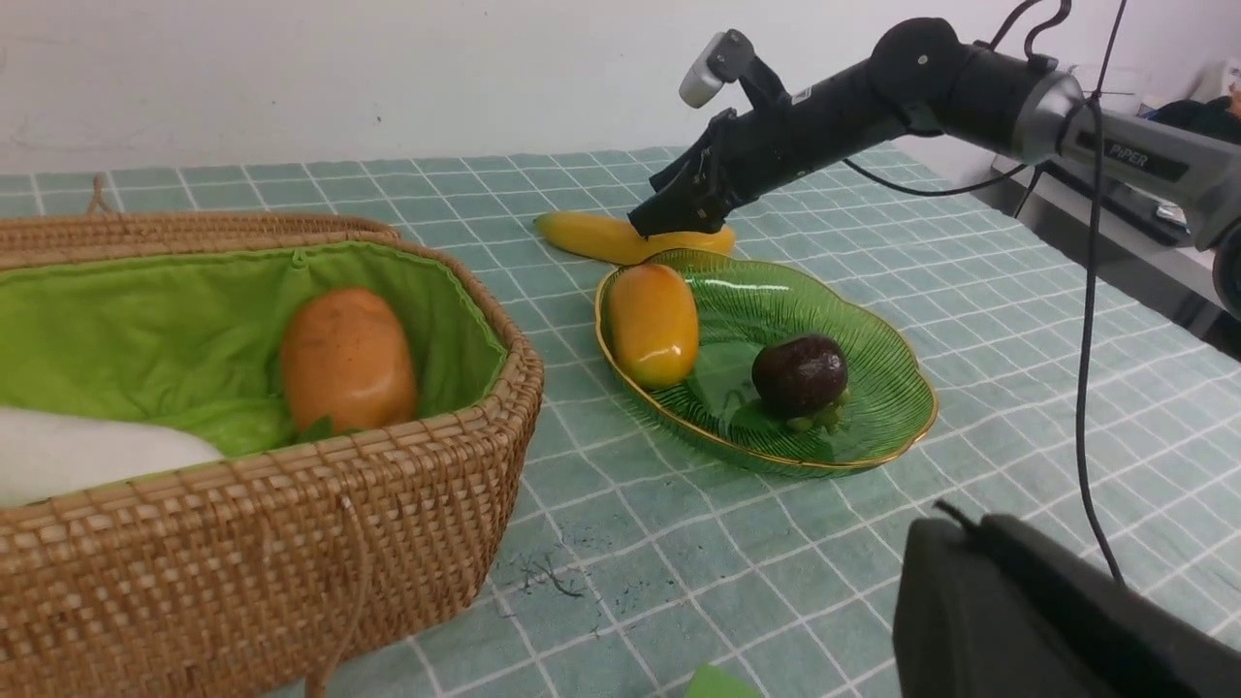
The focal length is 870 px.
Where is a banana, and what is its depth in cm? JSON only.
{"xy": [592, 236], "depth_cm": 72.6}
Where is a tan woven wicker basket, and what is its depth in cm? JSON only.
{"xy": [213, 578], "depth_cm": 31.3}
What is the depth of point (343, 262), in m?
0.451
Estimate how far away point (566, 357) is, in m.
0.634
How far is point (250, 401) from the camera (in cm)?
45.3
